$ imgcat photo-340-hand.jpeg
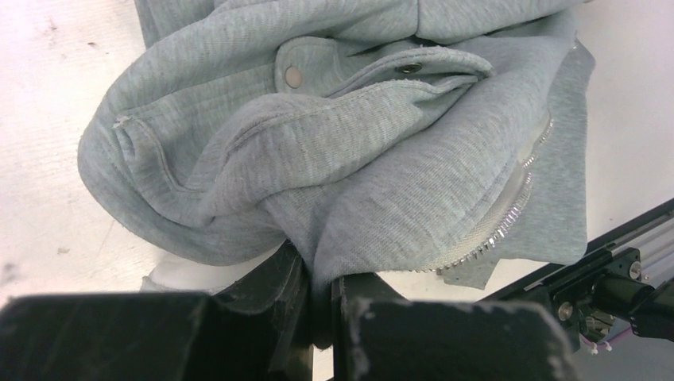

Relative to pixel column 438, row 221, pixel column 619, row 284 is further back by 396 mm.
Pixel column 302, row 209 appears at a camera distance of 125 mm.
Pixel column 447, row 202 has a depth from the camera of 108 mm.
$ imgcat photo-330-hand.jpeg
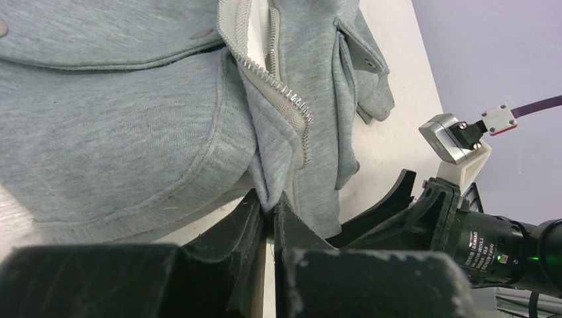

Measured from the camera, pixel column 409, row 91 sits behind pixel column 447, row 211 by 351 mm.
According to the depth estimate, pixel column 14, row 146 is 144 mm from the camera.
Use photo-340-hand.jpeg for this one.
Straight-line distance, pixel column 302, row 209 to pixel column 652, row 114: 675 mm.
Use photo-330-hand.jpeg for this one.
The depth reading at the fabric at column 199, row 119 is 130 mm.
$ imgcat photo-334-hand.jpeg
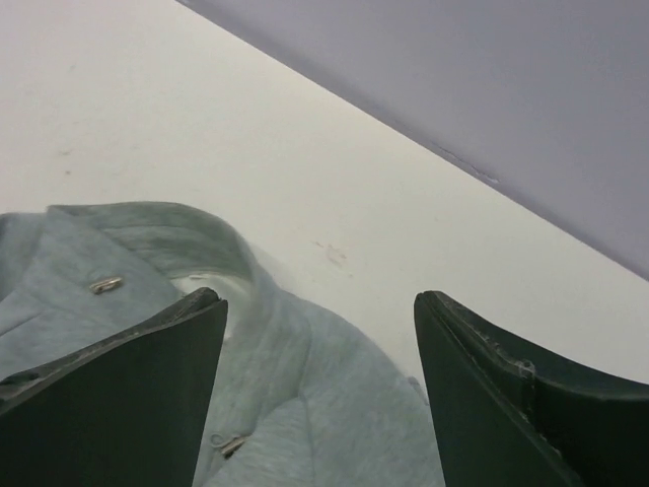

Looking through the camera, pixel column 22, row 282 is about 340 mm away.
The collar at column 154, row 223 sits 390 mm from the camera.
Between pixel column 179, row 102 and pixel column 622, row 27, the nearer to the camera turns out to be pixel column 622, row 27.
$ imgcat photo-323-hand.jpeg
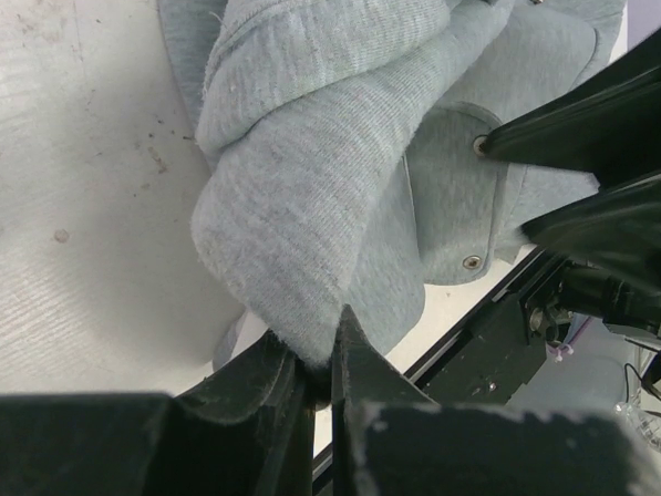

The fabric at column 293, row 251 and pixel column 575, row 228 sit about 132 mm from each other.
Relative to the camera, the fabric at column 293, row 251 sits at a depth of 104 mm.
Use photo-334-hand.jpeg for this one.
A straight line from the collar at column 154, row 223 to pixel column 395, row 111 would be 337 mm long.
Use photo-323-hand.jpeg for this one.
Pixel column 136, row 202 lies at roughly 256 mm from the camera.
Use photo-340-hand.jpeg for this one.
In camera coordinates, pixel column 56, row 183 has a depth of 283 mm.
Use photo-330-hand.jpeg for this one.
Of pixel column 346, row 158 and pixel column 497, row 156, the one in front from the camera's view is pixel column 346, row 158.
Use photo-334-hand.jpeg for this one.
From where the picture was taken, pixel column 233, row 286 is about 410 mm away.
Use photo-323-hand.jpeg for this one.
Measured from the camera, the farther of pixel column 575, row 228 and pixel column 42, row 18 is pixel column 42, row 18.
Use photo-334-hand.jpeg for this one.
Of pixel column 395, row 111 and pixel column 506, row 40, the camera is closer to pixel column 506, row 40.
